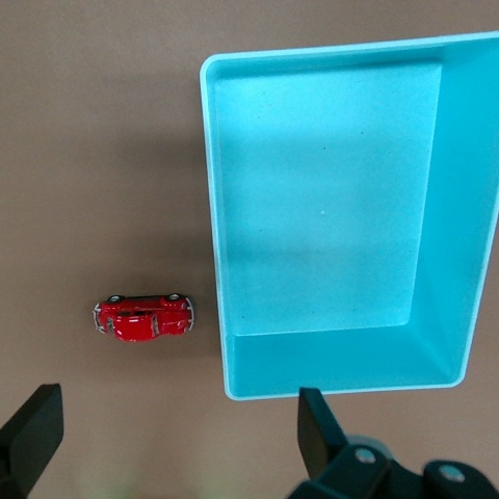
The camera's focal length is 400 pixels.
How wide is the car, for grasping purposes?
5.0 centimetres.

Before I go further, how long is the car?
11.5 centimetres.

